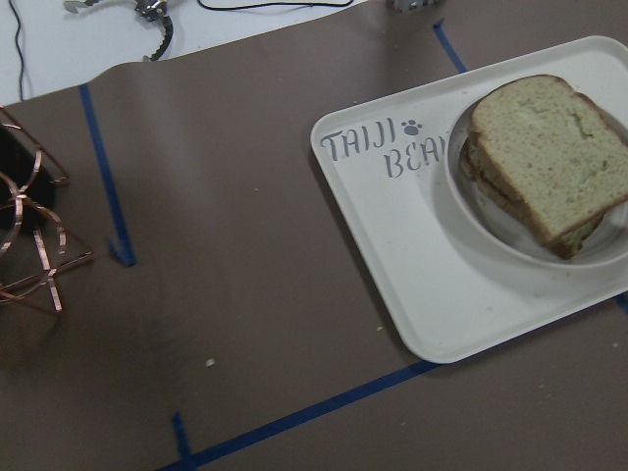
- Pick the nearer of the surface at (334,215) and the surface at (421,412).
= surface at (421,412)
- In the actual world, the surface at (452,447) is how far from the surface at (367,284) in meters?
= 0.147
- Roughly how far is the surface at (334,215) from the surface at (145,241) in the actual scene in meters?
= 0.177
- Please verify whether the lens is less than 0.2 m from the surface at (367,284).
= no
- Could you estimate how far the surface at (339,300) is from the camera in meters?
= 0.402
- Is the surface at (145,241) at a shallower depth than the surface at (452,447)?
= no
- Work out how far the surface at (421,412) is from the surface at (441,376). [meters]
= 0.034
